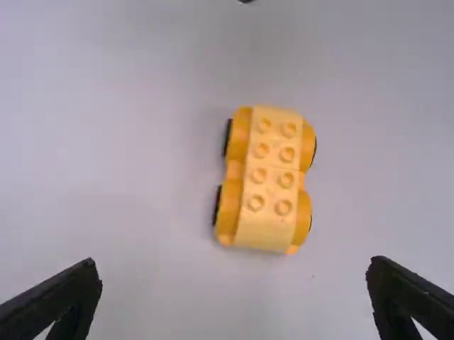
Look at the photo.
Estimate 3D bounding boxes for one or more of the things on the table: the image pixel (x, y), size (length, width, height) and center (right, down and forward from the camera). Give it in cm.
- yellow toy car: [262, 202]; [8.2, 5.3, 4.2]; [2.2, 0.7, 17.1] cm

